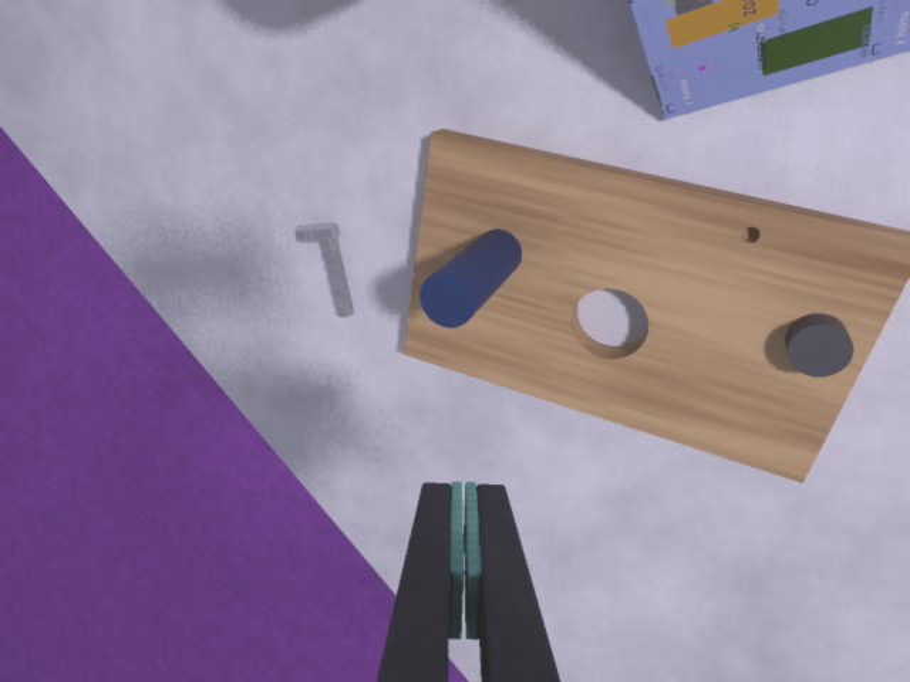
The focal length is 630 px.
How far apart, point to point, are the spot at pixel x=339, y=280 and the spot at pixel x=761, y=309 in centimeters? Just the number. 18.7
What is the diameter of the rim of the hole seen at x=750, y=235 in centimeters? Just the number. 0.6
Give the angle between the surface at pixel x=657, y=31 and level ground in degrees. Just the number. 48
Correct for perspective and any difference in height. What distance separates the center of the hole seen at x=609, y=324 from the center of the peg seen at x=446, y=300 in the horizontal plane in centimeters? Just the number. 5.5
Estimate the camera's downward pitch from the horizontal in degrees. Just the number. 58
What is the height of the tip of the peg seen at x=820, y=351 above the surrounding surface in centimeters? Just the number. 1.1
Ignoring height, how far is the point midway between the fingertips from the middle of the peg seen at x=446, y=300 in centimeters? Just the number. 3.9
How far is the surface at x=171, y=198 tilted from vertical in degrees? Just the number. 90
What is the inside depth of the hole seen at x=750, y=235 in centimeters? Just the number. 0.6
